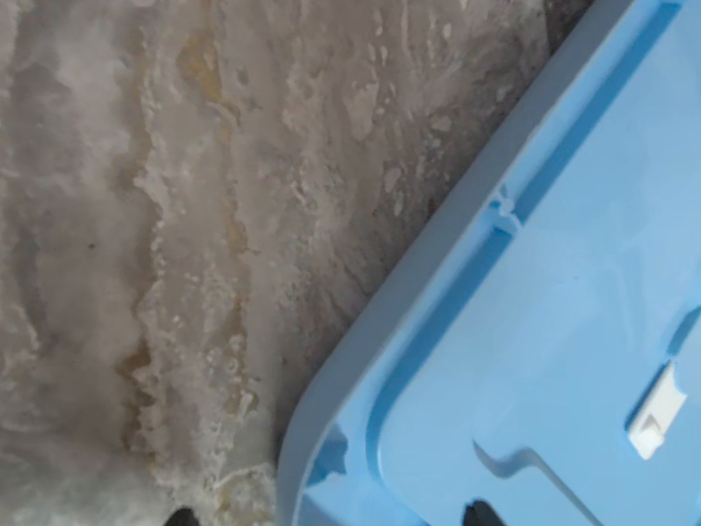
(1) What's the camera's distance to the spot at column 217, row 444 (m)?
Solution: Around 0.109 metres
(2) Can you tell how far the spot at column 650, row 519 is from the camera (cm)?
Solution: Around 20.0 centimetres
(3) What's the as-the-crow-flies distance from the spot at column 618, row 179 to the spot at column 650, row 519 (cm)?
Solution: Around 12.9 centimetres
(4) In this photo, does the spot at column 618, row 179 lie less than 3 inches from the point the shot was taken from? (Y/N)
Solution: N
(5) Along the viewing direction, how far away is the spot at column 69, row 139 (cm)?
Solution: Around 8.2 centimetres
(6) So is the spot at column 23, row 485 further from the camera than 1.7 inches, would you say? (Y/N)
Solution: Y
